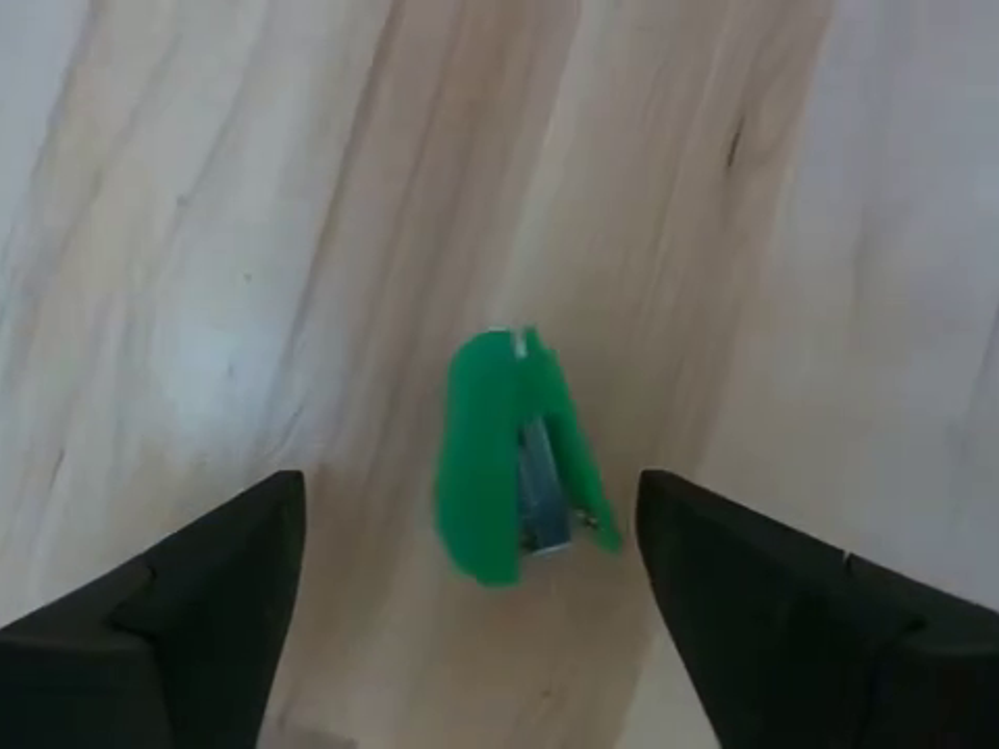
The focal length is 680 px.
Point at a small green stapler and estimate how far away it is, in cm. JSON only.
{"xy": [515, 458], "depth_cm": 10.3}
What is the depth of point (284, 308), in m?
0.12
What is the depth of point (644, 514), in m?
0.10
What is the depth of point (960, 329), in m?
0.12
